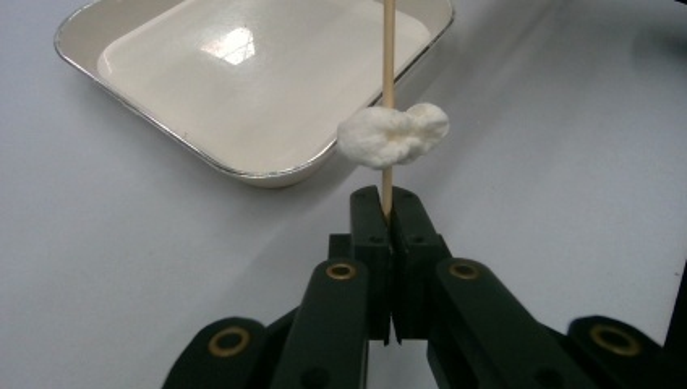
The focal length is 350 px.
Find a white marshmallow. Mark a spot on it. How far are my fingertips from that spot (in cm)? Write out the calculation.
Where the fingertips would meet: pixel (373, 218), depth ≈ 11.4 cm
White marshmallow: pixel (388, 135), depth ≈ 8.0 cm
Ahead = object depth − fingertip depth = 8.0 − 11.4 = -3.4 cm
Right of the fingertips ≈ 0.0 cm
Down from the fingertips ≈ -2.1 cm
Total distance = √(ahead² + right² + down²) = √((-3.4)² + 0.0² + (-2.1)²) = 4.0 cm
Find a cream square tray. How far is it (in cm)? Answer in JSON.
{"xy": [243, 73], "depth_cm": 17.3}
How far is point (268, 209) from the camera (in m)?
0.136
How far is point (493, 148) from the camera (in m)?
0.153
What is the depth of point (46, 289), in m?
0.119
